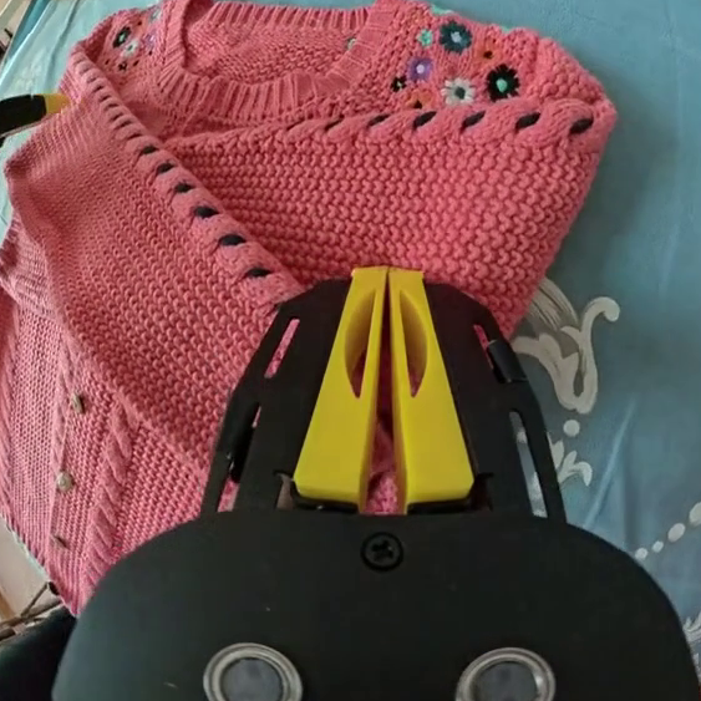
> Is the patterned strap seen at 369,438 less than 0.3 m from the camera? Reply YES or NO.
not found
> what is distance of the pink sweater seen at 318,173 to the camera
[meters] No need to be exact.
0.16 m
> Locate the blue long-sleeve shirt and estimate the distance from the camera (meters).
no blue long-sleeve shirt in view
